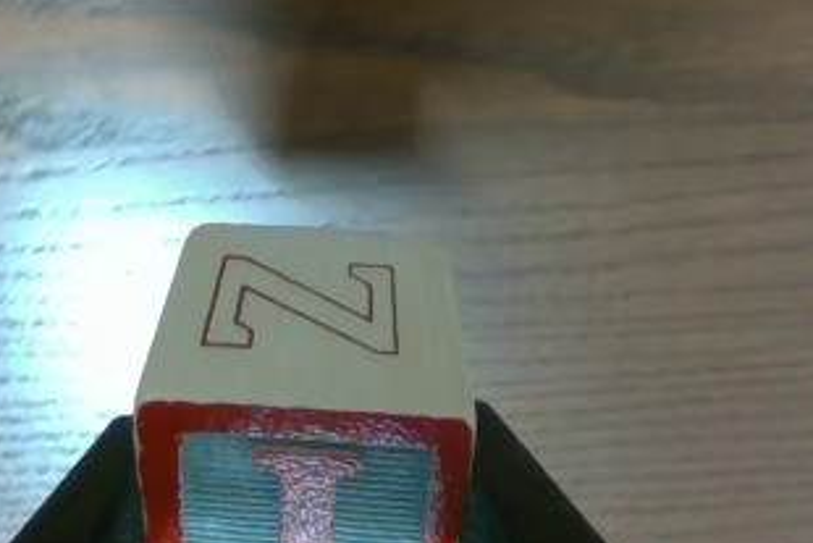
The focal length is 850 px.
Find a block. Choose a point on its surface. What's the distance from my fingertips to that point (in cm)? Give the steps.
Where the fingertips would meet: at (284, 476), depth ~ 9.5 cm
Block: at (302, 394), depth ~ 7.3 cm
Forward = object depth - fingertip depth = 7.3 - 9.5 = -2.2 cm
Right of the fingertips ~ 0.2 cm
Down from the fingertips ~ -1.5 cm
Straight-line distance = sqrt(forward**2 + right**2 + down**2) = sqrt((-2.2)**2 + 0.2**2 + (-1.5)**2) = 2.7 cm
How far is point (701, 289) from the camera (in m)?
0.139
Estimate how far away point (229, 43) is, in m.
0.128
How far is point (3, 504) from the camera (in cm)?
15.9
